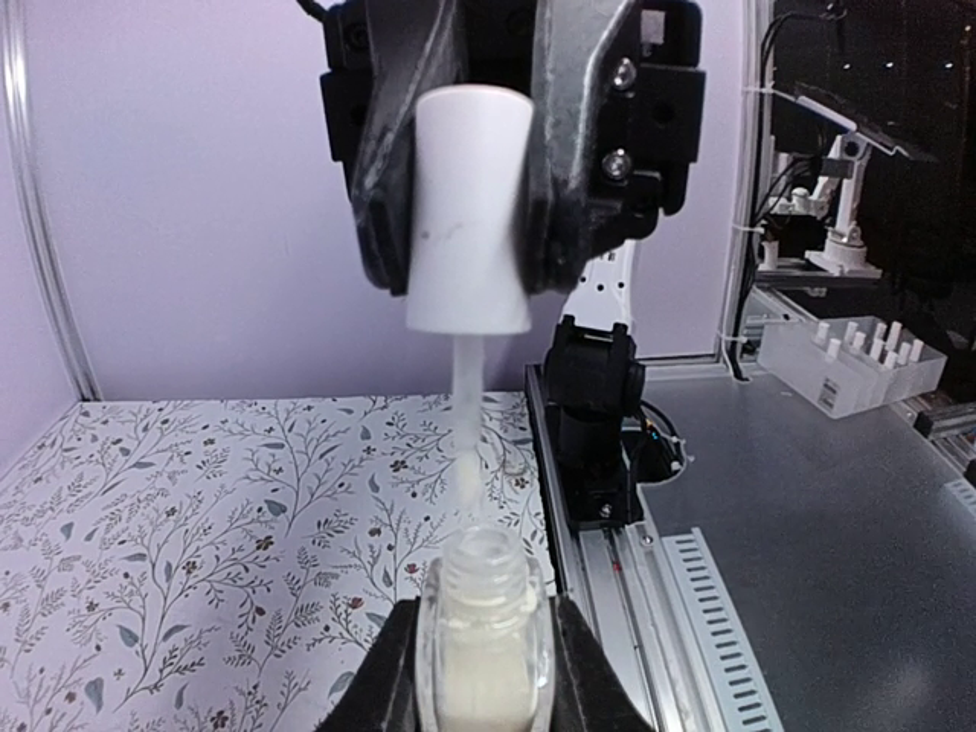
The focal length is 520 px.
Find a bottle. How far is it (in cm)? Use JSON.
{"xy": [485, 653], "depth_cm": 7.0}
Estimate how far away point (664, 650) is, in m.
0.316
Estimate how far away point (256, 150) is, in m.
0.572
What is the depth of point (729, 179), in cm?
59.8
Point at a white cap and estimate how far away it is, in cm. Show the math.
Location: (470, 206)
Edge pixels: (413, 210), (515, 211)
Span in pixels = √((515 − 413)² + (211 − 210)²) = 102 px
Actual span ≈ 1.2 cm
Distance from the camera = focal length × actual span / span in pixels = 520 × 1.2 / 102 = 6.1 cm
